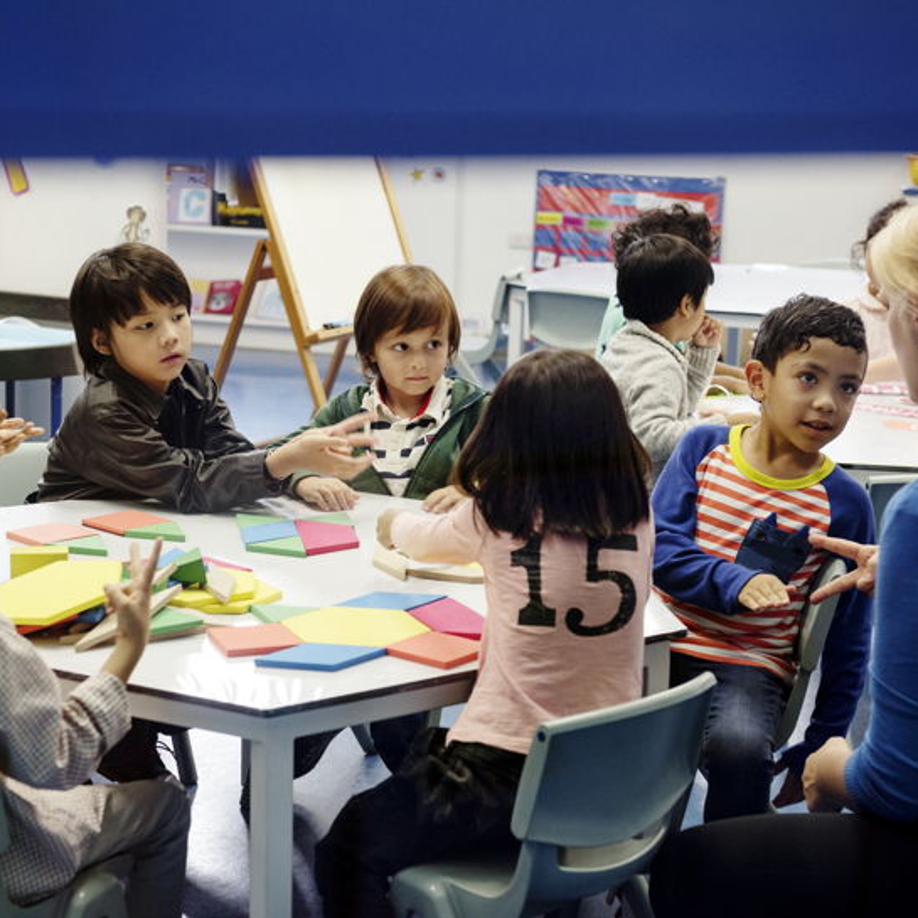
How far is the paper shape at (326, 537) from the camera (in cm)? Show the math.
Edges: (300, 538), (355, 530)
True size: about 8.7 cm
Size in pixels = sqrt((355 - 300)^2 + (538 - 530)^2) = 56 px
Focal length: about 1330 px
Depth = focal length * true size / size in pixels = 1330 * 8.7 / 56 = 206.6 cm
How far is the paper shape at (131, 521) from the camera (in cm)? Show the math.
Edges: (81, 521), (171, 521)
True size: about 14.3 cm
Size in pixels = 171 - 81 = 90 px
Depth = focal length * true size / size in pixels = 1330 * 14.3 / 90 = 211.3 cm
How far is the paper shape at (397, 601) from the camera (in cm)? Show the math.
Edges: (336, 604), (444, 597)
True size: about 14.7 cm
Size in pixels = sqrt((444 - 336)^2 + (604 - 597)^2) = 108 px
Depth = focal length * true size / size in pixels = 1330 * 14.7 / 108 = 181.0 cm
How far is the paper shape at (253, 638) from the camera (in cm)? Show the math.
Edges: (211, 643), (298, 637)
True size: about 10.8 cm
Size in pixels = sqrt((298 - 211)^2 + (643 - 637)^2) = 87 px
Depth = focal length * true size / size in pixels = 1330 * 10.8 / 87 = 165.1 cm
